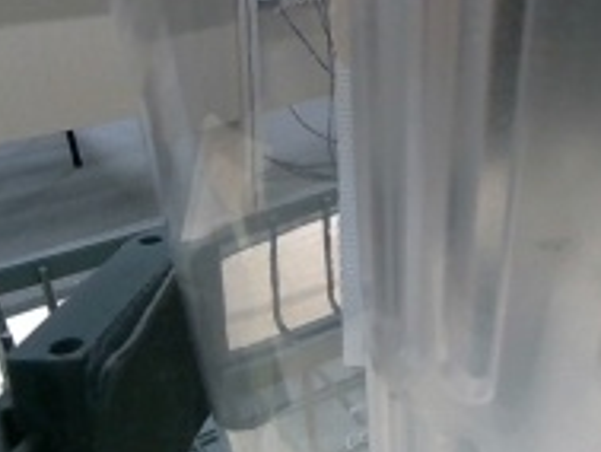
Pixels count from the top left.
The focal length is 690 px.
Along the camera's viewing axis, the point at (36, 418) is 71 mm out.
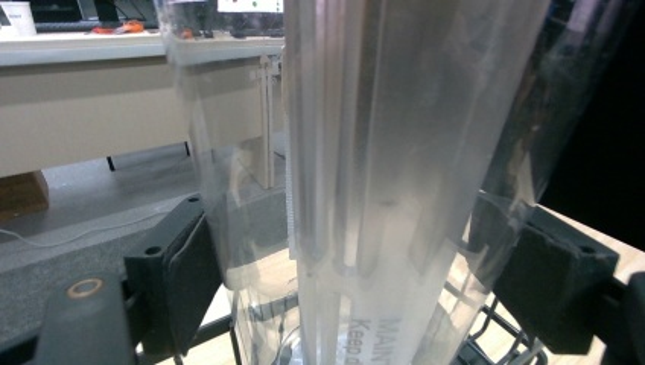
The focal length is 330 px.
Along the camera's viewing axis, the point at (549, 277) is 71 mm out.
